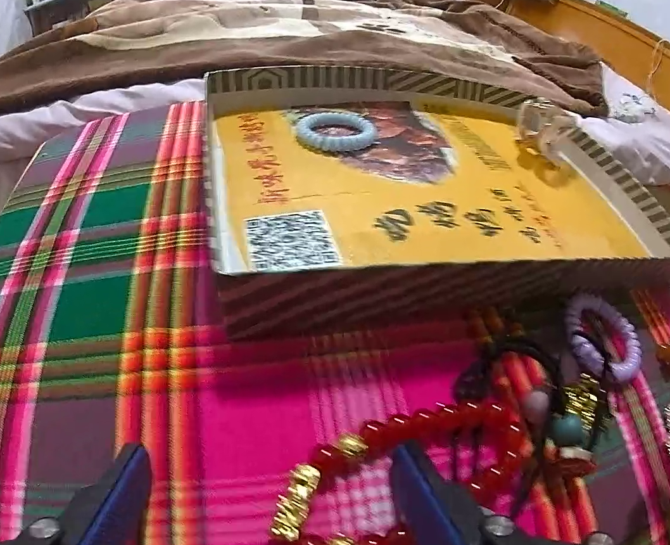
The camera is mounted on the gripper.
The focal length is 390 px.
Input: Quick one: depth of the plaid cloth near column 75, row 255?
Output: 16.5 cm.
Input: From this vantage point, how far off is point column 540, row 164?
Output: 29.0 cm.
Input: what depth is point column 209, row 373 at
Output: 13.0 cm.
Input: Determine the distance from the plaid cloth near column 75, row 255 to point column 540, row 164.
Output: 33.9 cm.
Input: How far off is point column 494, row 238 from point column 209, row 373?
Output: 16.0 cm.
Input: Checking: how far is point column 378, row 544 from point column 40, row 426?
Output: 12.5 cm.
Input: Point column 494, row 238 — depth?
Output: 20.1 cm.
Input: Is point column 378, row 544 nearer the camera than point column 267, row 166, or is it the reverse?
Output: Point column 378, row 544.
